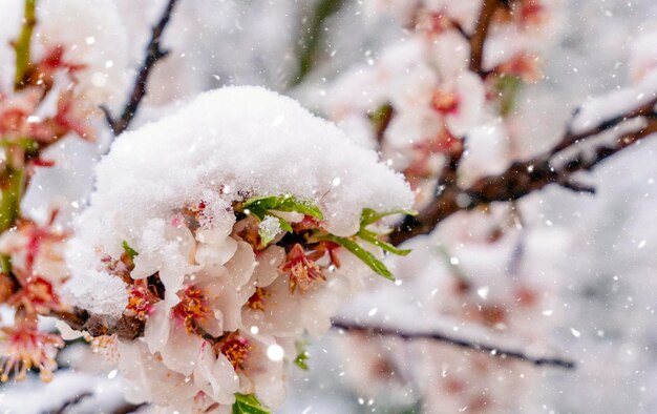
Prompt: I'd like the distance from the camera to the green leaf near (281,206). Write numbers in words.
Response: twenty-seven centimetres

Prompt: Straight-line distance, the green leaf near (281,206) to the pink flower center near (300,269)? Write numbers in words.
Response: two centimetres

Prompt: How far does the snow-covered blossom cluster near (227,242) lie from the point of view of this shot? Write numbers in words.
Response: twenty-seven centimetres

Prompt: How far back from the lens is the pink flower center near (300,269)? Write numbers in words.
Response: twenty-eight centimetres

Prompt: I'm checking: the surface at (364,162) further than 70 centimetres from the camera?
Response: no

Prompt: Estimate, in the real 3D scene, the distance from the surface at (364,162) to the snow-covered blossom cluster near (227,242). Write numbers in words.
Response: five centimetres

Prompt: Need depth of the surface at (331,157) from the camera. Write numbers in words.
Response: twenty-nine centimetres

